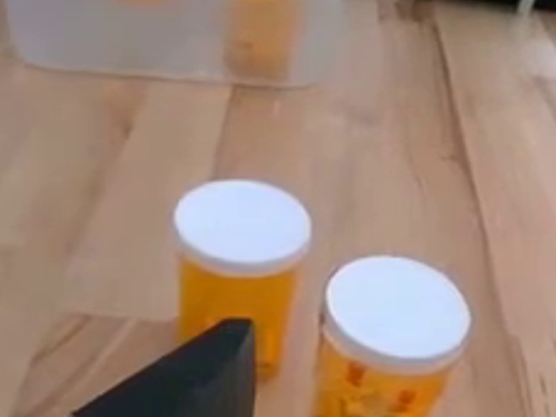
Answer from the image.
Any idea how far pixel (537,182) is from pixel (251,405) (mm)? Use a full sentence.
Pixel (251,405) lies at a distance from pixel (537,182) of about 366 millimeters.
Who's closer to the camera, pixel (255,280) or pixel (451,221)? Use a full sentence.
In this photo, of pixel (255,280) and pixel (451,221), the one closer to the camera is pixel (255,280).
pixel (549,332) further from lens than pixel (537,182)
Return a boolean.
False
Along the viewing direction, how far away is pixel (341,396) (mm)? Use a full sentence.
Relative to the camera, pixel (341,396) sits at a depth of 249 millimeters.
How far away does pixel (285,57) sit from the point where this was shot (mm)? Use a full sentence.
The camera depth at pixel (285,57) is 471 millimeters.
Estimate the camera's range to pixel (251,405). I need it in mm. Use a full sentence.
Pixel (251,405) has a depth from the camera of 102 millimeters.
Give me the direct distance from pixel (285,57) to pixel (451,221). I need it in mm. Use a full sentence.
The real-world distance between pixel (285,57) and pixel (451,221) is approximately 147 millimeters.
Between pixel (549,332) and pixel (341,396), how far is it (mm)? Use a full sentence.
The direct distance between pixel (341,396) and pixel (549,332) works out to 132 millimeters.
